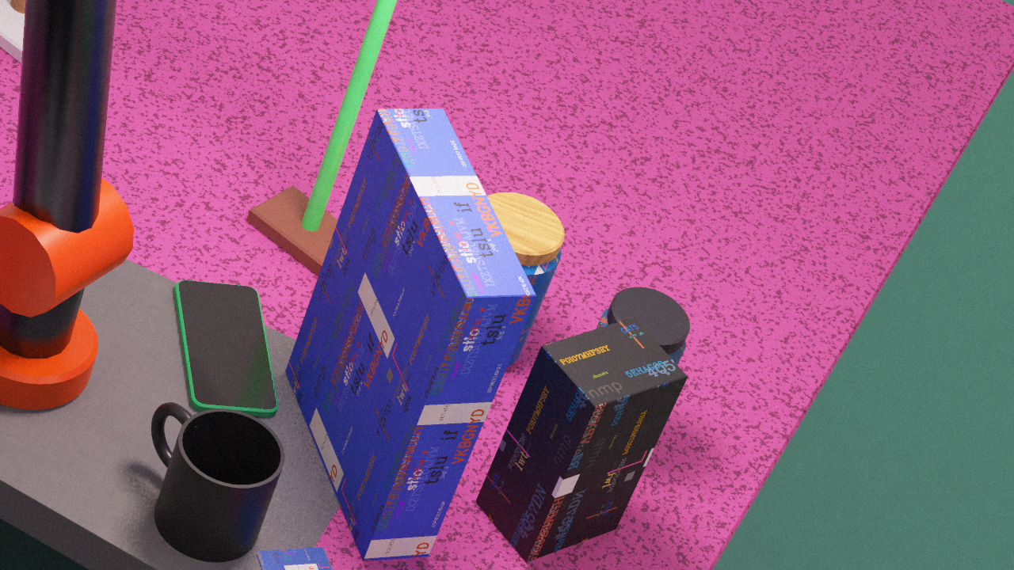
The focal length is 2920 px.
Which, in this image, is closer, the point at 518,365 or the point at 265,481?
the point at 265,481

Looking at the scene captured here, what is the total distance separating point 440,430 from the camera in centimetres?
208.2

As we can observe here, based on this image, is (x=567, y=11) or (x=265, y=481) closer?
(x=265, y=481)

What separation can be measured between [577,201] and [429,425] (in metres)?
0.529

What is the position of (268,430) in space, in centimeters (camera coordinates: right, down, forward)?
(-17.2, 10.5, 211.8)

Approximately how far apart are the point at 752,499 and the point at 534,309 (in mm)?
234

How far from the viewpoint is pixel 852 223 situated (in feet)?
8.720

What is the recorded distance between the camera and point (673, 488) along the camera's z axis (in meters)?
2.323

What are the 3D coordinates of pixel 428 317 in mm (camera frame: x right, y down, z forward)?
(-55, 23, 2047)

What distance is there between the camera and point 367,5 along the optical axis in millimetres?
2682

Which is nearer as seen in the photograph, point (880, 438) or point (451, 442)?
point (451, 442)

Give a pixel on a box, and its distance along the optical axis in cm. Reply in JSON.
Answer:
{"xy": [580, 438], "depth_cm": 212.6}

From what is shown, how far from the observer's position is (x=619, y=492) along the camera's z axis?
2.226 metres

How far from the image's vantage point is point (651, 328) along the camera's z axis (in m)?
2.247

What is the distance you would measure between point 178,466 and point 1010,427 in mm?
1887

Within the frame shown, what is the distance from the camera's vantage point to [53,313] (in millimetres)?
2137

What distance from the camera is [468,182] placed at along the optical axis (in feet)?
6.835

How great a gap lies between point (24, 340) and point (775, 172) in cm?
81.5
